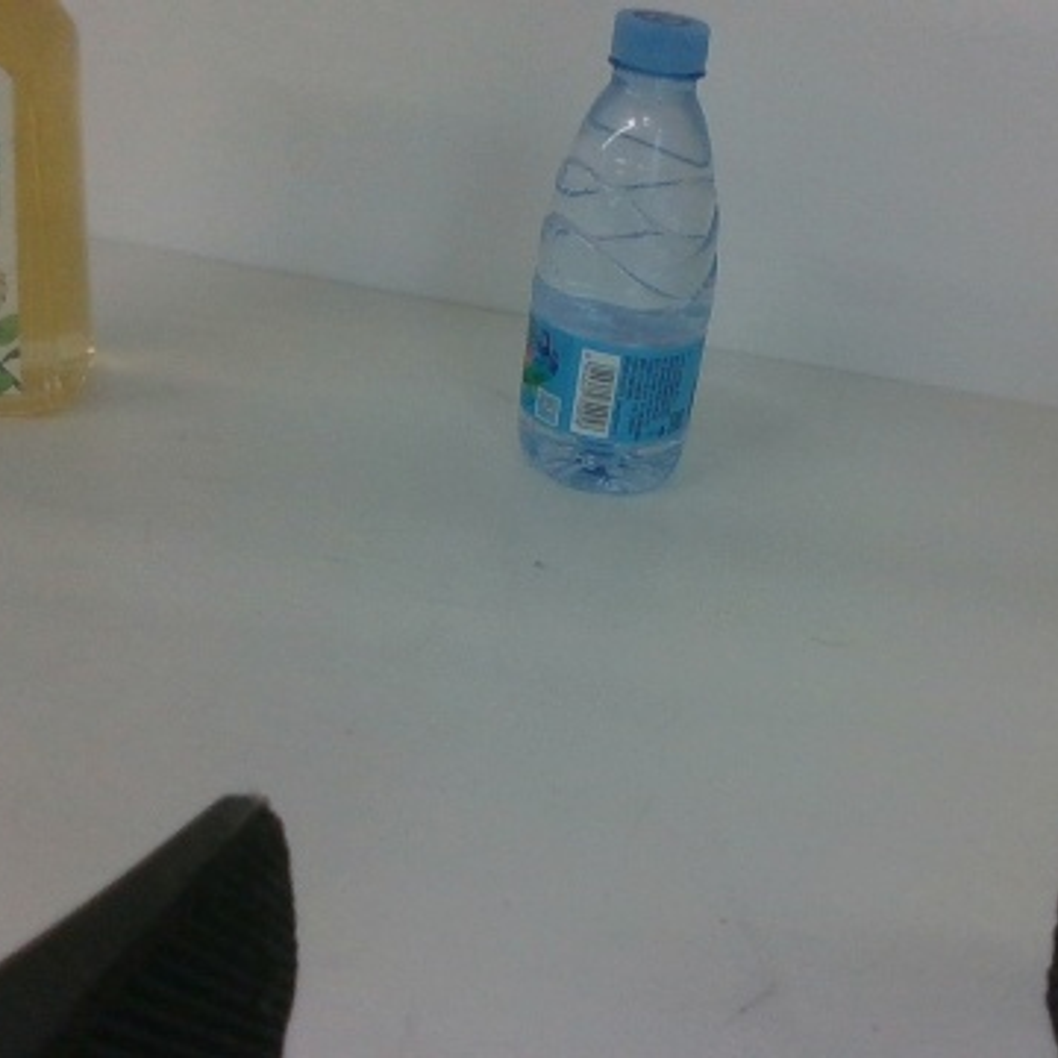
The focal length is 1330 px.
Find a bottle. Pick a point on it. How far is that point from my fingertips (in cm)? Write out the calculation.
Where the fingertips would meet: at (687, 882), depth ≈ 11.9 cm
Bottle: at (630, 230), depth ≈ 44.5 cm
Forward = object depth - fingertip depth = 44.5 - 11.9 = 32.6 cm
Right of the fingertips ≈ -0.1 cm
Down from the fingertips ≈ -13.1 cm
Distance = sqrt(forward^2 + right^2 + down^2) = sqrt(32.6^2 + (-0.1)^2 + (-13.1)^2) = 35.1 cm
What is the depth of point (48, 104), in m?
0.43
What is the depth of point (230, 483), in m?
0.46
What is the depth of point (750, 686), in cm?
41.0
